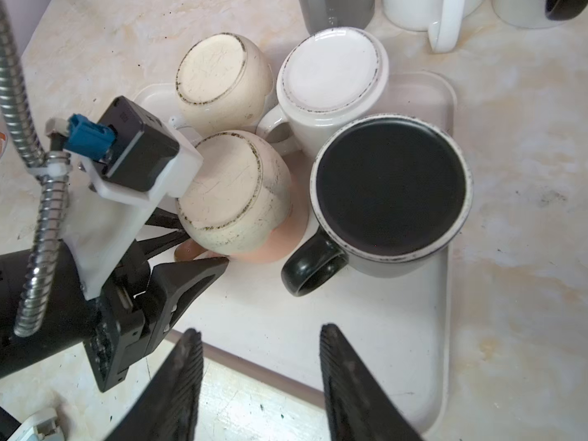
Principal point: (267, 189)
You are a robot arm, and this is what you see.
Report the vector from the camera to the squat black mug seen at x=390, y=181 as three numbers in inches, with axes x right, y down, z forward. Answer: (2.8, 0.0, 5.8)
